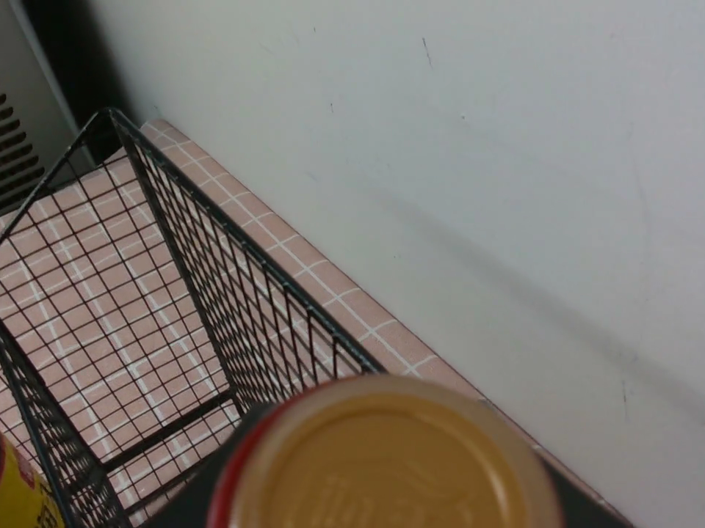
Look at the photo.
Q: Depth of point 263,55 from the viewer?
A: Roughly 45.6 cm from the viewpoint.
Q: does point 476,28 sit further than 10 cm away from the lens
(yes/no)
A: yes
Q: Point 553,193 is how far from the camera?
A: Depth: 27.7 cm.
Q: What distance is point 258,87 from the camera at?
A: Roughly 49.3 cm from the viewpoint.
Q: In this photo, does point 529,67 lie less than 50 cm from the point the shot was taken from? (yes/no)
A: yes
